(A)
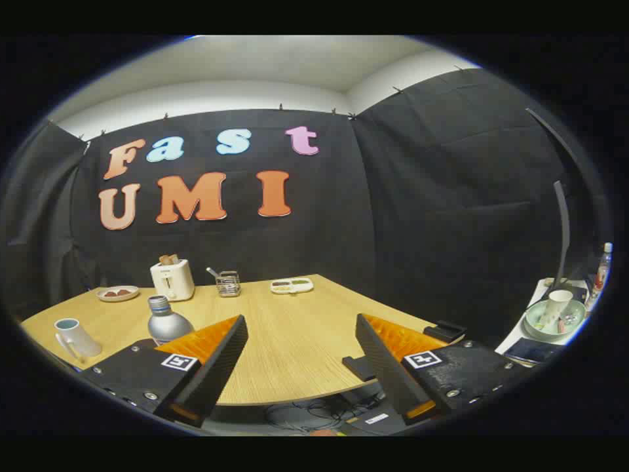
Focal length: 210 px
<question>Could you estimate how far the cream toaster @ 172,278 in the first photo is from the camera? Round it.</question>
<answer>0.62 meters</answer>
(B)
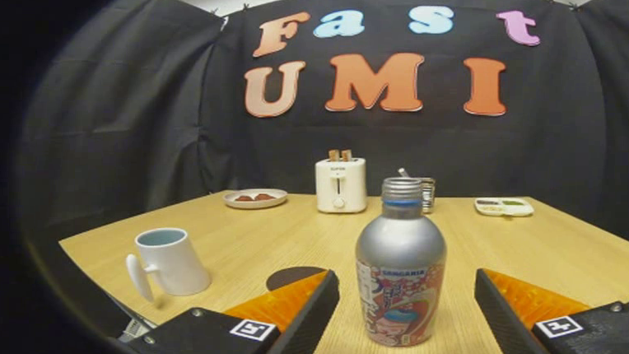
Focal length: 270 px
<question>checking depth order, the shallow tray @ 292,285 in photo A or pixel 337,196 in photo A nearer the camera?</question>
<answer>the shallow tray @ 292,285 in photo A</answer>
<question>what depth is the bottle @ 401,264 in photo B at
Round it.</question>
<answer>0.17 meters</answer>
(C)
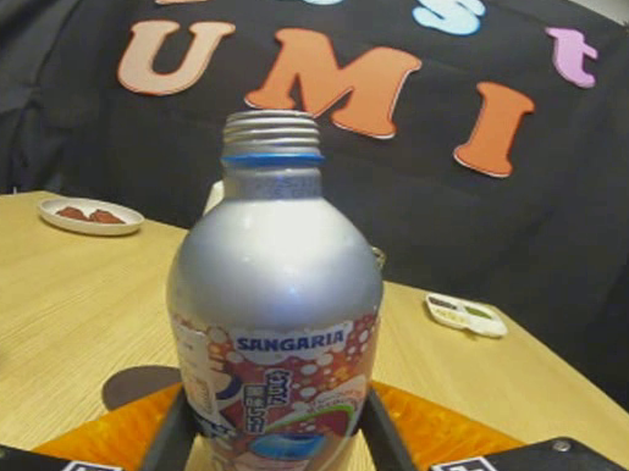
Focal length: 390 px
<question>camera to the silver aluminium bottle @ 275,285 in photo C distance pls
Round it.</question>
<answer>0.10 meters</answer>
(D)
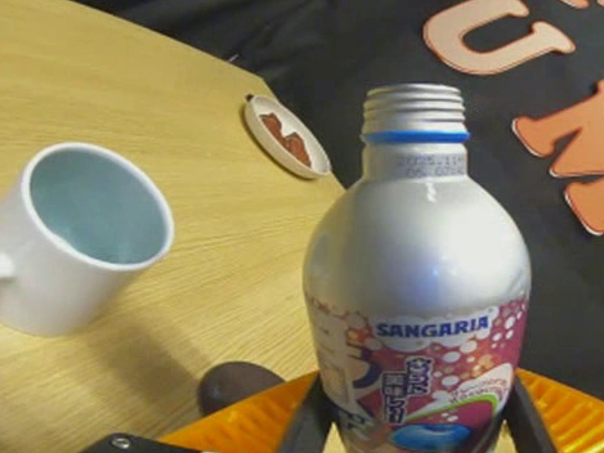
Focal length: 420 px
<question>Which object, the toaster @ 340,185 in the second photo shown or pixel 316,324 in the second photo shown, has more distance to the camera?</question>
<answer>the toaster @ 340,185 in the second photo shown</answer>
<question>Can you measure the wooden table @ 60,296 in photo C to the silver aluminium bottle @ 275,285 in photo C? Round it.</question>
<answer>0.40 meters</answer>
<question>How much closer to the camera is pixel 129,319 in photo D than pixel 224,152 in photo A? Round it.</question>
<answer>0.72 meters</answer>
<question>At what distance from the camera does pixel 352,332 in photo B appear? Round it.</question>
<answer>0.23 meters</answer>
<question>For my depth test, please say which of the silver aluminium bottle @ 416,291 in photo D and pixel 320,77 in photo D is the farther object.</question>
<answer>pixel 320,77 in photo D</answer>
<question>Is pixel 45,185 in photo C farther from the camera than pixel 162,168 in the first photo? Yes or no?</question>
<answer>yes</answer>
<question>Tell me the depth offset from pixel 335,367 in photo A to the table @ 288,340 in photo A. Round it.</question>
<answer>0.11 meters</answer>
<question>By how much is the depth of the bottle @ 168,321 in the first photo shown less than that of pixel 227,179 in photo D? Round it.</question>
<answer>0.31 meters</answer>
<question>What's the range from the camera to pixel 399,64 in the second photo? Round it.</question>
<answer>0.93 meters</answer>
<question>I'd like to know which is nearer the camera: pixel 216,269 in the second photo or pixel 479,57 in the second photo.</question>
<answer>pixel 216,269 in the second photo</answer>
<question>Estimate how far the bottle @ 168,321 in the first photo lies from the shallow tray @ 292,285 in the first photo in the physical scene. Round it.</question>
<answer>0.65 meters</answer>
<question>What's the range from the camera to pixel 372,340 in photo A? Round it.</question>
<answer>0.11 meters</answer>
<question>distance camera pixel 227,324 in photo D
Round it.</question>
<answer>0.34 meters</answer>
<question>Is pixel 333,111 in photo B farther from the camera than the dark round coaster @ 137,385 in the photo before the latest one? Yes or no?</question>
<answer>yes</answer>
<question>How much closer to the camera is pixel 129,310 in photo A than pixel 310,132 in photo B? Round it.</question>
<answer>0.63 meters</answer>
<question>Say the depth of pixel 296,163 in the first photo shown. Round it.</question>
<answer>1.10 meters</answer>
